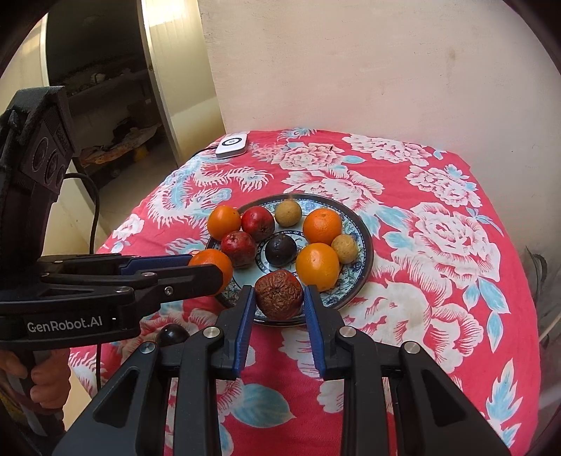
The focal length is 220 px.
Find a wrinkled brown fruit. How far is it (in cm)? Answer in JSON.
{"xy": [279, 295], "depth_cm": 11.7}
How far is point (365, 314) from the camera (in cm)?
14.3
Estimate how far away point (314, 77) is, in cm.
34.2
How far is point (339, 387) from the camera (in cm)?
10.9
